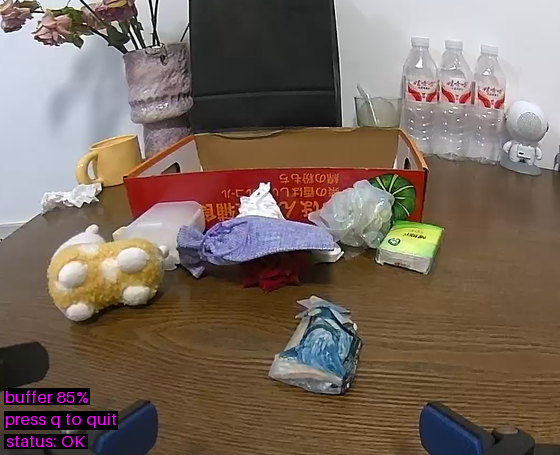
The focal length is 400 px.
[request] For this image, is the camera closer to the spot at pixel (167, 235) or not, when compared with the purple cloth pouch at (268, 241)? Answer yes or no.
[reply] No
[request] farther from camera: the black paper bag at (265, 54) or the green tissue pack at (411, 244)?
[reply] The black paper bag
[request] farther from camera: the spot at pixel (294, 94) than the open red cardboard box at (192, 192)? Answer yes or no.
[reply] Yes
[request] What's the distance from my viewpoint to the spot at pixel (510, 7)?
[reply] 0.595 m
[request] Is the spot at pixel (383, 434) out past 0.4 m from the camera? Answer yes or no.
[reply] No
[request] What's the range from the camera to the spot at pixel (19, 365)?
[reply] 0.146 m
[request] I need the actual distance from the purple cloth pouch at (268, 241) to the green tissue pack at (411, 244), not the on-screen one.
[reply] 0.135 m
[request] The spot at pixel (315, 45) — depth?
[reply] 0.620 m
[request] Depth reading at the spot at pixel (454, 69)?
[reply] 0.646 m
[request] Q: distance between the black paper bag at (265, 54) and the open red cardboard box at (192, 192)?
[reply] 0.346 m
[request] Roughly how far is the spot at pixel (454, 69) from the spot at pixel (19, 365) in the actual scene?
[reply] 0.746 m
